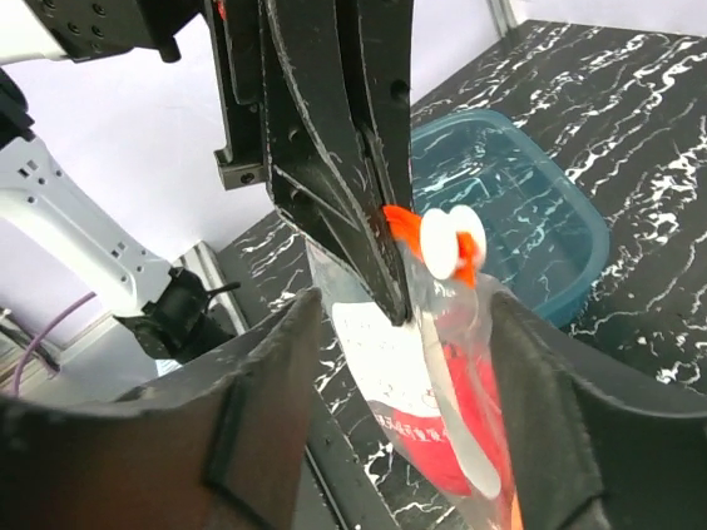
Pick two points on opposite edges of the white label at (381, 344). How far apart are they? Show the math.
True size ≈ 4.6 cm
Edge pixels: (367, 303), (404, 412)
Size in pixels = √((404 - 367)² + (412 - 303)²) = 115 px
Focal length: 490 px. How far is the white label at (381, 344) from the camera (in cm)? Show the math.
Distance from the camera = focal length · true size / size in pixels = 490 · 4.6 / 115 = 19.6 cm
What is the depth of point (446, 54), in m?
0.968
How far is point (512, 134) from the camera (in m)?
0.573
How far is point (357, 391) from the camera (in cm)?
50.8
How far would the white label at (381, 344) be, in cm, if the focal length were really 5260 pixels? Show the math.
Distance from the camera = focal length · true size / size in pixels = 5260 · 4.6 / 115 = 210.4 cm
